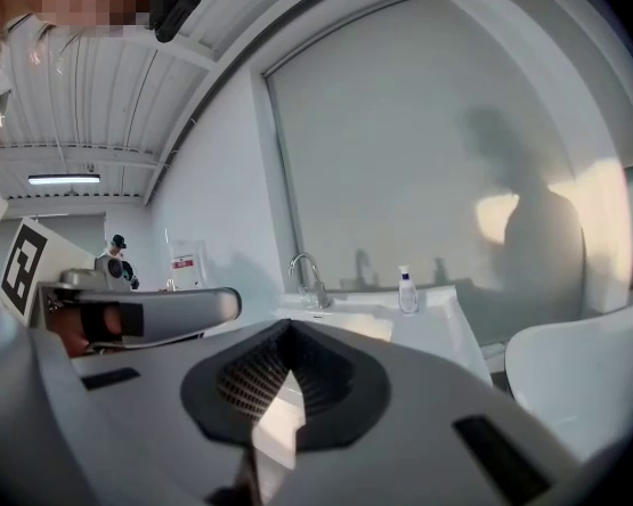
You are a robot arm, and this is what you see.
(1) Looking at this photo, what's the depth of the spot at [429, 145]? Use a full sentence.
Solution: The camera sees the spot at [429, 145] at a depth of 57.1 centimeters.
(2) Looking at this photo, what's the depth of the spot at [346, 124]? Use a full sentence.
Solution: The camera sees the spot at [346, 124] at a depth of 72.1 centimeters.
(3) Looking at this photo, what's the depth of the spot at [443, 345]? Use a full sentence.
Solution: The camera sees the spot at [443, 345] at a depth of 33.6 centimeters.
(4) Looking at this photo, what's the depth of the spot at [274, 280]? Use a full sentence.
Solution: The camera sees the spot at [274, 280] at a depth of 88.5 centimeters.
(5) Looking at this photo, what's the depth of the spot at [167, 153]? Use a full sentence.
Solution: The camera sees the spot at [167, 153] at a depth of 148.0 centimeters.
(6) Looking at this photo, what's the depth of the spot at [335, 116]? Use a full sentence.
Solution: The camera sees the spot at [335, 116] at a depth of 73.7 centimeters.
